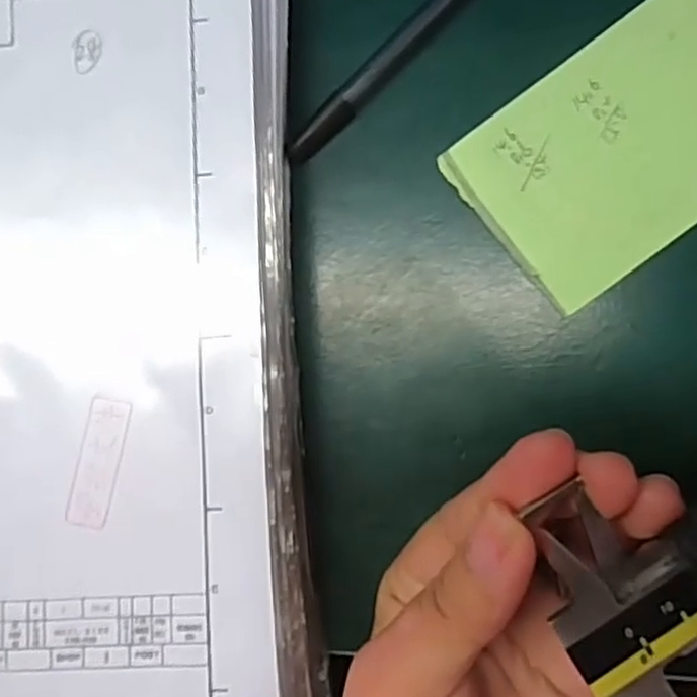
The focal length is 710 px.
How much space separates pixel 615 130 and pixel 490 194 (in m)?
0.04

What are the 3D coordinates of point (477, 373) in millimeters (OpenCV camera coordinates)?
(42, 8, 226)

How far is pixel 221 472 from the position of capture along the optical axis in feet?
0.66

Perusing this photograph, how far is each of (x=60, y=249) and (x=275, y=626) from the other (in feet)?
0.40

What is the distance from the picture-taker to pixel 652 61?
213 mm

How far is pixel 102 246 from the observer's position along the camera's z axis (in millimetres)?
213

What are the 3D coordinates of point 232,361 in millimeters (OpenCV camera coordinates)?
(-31, 3, 201)

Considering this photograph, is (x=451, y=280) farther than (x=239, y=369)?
Yes

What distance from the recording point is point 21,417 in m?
0.21

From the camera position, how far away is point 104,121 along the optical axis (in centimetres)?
21.3

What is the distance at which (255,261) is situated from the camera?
20.2 centimetres

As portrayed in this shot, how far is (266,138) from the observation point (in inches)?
8.22

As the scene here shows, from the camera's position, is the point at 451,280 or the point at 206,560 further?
the point at 451,280

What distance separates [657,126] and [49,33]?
0.617 feet

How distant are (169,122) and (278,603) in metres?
0.14

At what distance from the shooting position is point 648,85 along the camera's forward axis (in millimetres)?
214

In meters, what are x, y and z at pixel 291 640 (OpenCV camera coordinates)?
(-0.015, 0.079, 0.201)

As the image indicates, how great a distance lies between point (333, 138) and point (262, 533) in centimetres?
12.7

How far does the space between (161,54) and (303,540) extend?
0.494ft

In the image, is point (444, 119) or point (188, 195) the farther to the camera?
point (444, 119)

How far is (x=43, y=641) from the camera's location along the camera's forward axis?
20.8 cm
